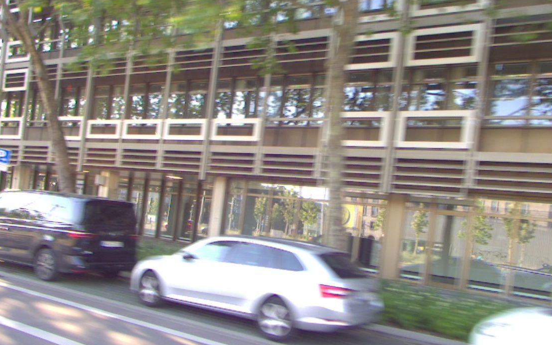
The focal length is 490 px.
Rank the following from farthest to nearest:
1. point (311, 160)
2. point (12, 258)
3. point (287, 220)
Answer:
point (287, 220) → point (311, 160) → point (12, 258)

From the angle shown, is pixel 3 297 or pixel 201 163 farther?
pixel 201 163

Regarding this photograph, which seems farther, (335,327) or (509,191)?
(509,191)

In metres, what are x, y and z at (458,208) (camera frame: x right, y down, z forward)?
(6.47, 1.24, 17.46)

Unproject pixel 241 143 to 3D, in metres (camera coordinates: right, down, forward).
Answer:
(-1.36, -1.08, 20.25)

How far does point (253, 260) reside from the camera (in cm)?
780

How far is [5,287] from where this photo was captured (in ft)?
31.2

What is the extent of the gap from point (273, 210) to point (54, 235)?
563 inches

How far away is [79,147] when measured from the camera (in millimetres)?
23818

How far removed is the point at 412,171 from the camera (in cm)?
1647

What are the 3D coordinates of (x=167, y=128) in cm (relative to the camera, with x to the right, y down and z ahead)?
(-450, -171, 2104)

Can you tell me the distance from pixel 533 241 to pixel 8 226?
20.3 metres

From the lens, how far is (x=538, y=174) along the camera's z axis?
14.5 meters

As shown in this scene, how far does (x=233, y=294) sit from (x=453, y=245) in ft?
58.9

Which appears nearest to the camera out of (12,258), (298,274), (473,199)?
(298,274)

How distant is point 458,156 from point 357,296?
9.02 metres

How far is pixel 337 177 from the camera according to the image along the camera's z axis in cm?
1110

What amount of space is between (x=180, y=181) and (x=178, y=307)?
52.8 feet

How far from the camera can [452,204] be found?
16.4 m

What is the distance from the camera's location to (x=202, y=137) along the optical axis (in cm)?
2001

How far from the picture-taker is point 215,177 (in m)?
20.7

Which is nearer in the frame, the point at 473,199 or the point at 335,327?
the point at 335,327

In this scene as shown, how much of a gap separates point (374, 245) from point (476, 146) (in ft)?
37.6
